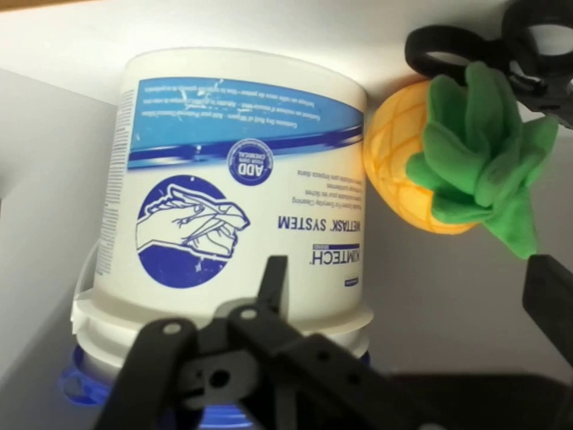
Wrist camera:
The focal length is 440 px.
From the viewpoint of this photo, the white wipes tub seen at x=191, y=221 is 22 centimeters away.
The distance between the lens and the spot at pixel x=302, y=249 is 23 centimeters.
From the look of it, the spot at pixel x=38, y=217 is 34 centimeters from the camera.
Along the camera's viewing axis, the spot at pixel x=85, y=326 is 26 centimeters out.
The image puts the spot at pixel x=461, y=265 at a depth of 39 centimeters.
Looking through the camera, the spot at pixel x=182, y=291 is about 22 centimeters away.
